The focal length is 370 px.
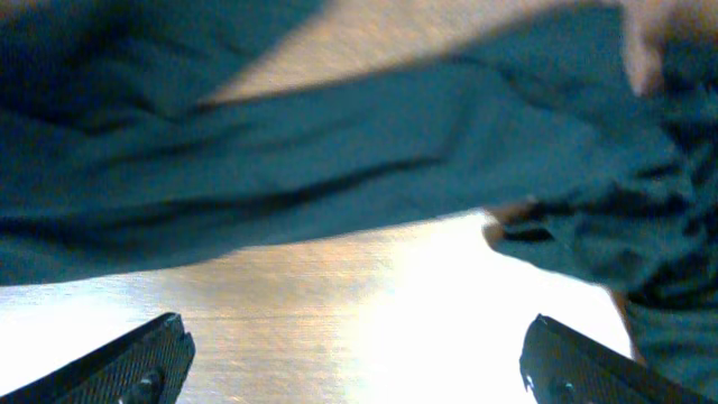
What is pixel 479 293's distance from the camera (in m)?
0.28

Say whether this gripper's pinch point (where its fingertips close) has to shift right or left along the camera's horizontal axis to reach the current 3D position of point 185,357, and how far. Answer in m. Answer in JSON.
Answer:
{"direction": "left", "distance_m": 0.046}

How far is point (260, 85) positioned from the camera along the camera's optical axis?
269 millimetres

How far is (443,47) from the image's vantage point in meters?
0.27

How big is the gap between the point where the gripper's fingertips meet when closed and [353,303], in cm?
18.9

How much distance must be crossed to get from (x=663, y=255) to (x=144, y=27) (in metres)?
0.40

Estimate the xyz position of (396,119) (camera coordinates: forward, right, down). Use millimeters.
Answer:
(267, 30, -59)

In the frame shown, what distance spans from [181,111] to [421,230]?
0.653 feet

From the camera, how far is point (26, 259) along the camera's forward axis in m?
0.26

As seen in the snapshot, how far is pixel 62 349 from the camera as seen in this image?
274mm

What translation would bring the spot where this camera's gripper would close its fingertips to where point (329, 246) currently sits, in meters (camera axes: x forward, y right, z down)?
(0.181, -0.020, 0.000)

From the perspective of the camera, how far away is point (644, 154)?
261 mm

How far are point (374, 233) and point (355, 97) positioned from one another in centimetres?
10.3

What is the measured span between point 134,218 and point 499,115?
279 millimetres

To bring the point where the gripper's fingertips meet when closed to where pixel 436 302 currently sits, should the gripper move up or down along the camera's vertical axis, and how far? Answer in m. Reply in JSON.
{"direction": "down", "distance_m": 0.044}

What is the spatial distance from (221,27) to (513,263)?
28.1 centimetres

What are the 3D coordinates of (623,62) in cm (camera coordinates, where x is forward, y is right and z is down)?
(27.5, 20.4, -10.6)

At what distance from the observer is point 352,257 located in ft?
0.91

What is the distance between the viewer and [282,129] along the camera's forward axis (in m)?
0.26

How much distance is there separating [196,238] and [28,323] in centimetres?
14.6

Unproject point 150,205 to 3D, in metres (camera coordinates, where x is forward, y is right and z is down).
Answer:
(0.267, -0.151, 0.004)

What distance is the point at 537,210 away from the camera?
0.28 metres
